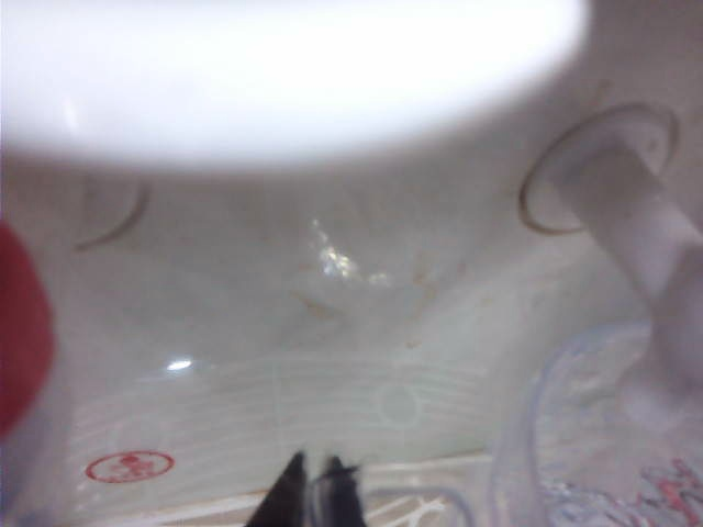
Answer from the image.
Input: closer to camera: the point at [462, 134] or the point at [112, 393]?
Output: the point at [462, 134]
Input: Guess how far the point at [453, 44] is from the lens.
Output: 0.076 meters
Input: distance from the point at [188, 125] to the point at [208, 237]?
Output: 0.024 meters
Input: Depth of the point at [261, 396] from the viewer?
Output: 0.143 meters
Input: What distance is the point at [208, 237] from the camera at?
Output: 0.092 meters
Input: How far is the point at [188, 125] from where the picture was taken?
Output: 0.074 meters
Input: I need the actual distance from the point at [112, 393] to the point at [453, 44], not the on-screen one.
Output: 0.110 meters
